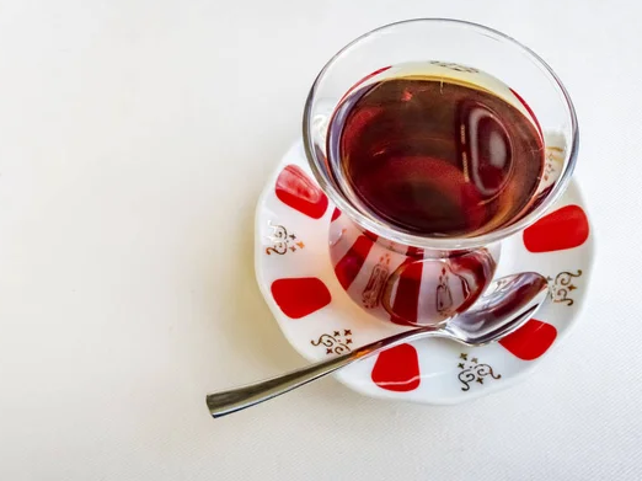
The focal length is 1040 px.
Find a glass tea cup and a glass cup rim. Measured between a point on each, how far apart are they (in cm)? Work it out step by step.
Glass tea cup: pixel (401, 250), depth ~ 28.3 cm
Glass cup rim: pixel (437, 240), depth ~ 26.0 cm
Gap across the image ~ 0.8 cm
Depth gap = 28.3 - 26.0 = 2.3 cm
Distance = sqrt(gap across the image**2 + depth gap**2) = sqrt(0.8**2 + 2.3**2) = 2.4 cm
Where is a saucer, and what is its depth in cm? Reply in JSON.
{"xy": [356, 326], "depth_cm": 29.4}
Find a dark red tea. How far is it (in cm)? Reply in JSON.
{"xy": [437, 154], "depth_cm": 29.4}
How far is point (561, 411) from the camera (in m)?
0.287
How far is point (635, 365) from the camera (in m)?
0.294
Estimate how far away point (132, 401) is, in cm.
29.1
